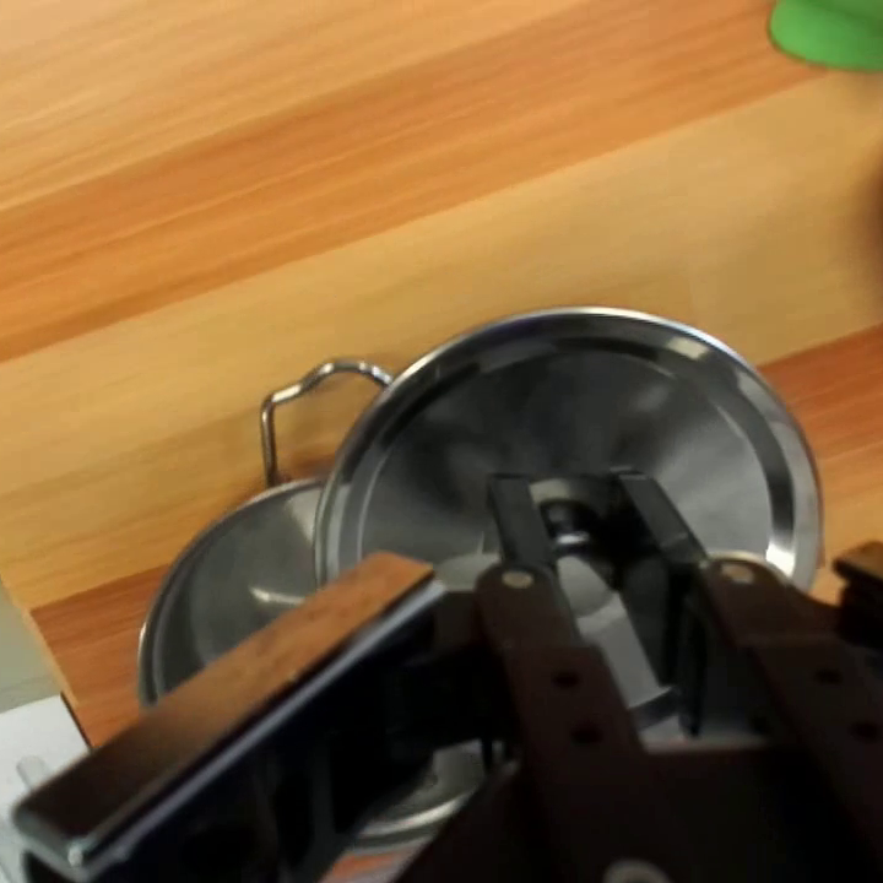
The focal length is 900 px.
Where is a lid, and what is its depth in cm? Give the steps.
Location: (572, 390)
Edges: (347, 439), (807, 450)
Size in the image = √((807 − 347)² + (450 − 439)²) = 460 px
True size ≈ 9.1 cm
Distance = focal length × true size / size in the image = 900 × 9.1 / 460 = 17.8 cm
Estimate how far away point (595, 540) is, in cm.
16.7
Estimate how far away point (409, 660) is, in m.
0.117
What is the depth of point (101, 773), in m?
0.088
